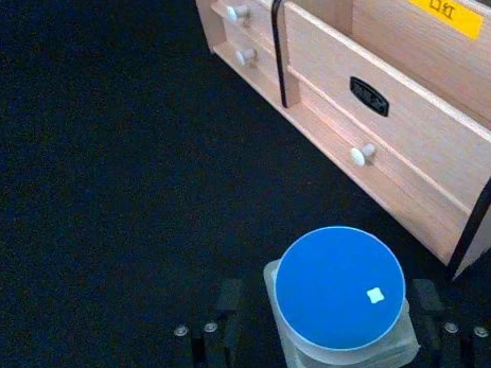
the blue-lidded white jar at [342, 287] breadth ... 5.2 centimetres
